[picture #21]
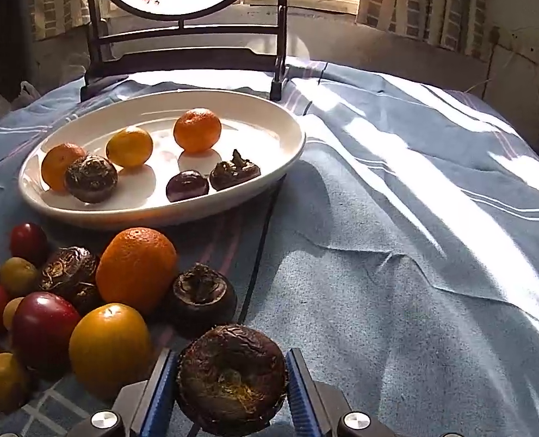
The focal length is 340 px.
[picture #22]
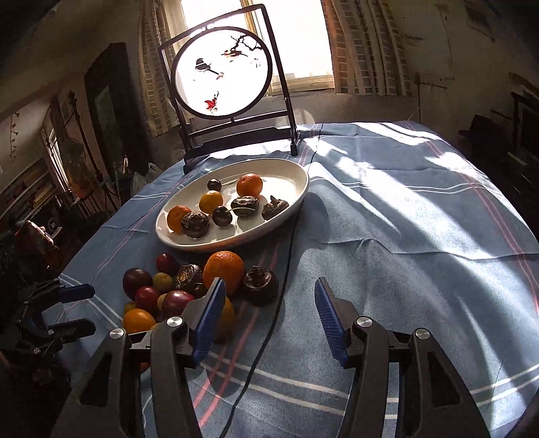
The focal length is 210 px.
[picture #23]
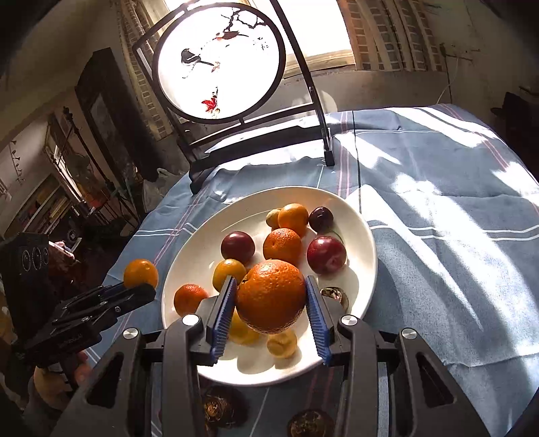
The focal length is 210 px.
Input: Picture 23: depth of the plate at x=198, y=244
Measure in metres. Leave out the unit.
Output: 0.298
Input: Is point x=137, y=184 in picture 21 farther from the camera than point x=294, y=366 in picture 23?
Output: yes
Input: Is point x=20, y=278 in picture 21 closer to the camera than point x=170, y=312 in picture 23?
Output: yes
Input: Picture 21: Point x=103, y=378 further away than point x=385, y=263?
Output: no
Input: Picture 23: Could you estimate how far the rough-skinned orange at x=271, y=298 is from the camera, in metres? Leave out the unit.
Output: 0.104
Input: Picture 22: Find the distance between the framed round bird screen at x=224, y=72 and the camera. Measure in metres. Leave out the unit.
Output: 0.451
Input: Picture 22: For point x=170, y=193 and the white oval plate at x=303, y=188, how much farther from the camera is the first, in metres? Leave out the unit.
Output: 0.194
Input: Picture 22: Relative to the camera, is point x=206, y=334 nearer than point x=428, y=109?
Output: yes
